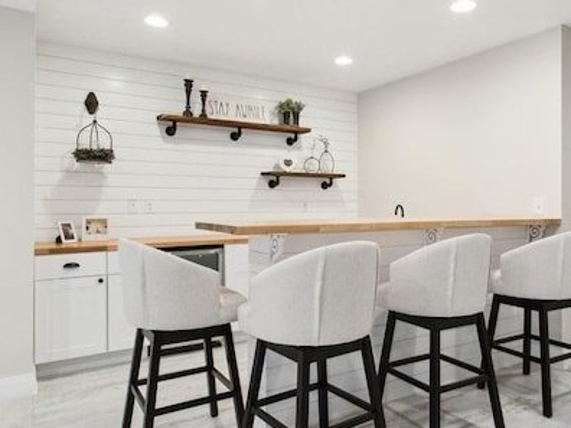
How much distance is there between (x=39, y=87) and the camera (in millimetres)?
3952

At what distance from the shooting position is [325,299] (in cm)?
182

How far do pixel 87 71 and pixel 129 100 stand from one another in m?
0.38

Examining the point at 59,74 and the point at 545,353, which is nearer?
the point at 545,353

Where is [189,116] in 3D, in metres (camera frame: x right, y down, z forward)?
(-0.83, -0.86, 4.35)

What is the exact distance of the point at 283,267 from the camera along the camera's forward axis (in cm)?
185

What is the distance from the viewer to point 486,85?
12.6 ft

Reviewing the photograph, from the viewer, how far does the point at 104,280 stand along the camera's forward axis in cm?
362

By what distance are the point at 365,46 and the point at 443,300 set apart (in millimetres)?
2457

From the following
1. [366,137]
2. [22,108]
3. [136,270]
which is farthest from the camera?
[366,137]

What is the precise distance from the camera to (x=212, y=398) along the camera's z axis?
2262 mm

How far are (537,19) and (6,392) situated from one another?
420cm

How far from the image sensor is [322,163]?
5.23m

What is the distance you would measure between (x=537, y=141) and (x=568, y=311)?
1.27 meters

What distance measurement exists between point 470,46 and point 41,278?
3632mm

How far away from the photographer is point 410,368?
9.55ft

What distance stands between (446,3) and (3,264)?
10.5ft

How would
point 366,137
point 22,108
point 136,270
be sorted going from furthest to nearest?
1. point 366,137
2. point 22,108
3. point 136,270

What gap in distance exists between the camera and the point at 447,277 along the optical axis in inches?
86.9

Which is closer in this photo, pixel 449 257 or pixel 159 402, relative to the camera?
pixel 449 257

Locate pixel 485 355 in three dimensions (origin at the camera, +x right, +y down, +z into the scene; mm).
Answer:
(1009, 712, 2347)

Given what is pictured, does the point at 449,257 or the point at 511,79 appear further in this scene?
the point at 511,79

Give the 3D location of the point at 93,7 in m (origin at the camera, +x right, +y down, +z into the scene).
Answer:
(-1.25, -1.35, 3.30)
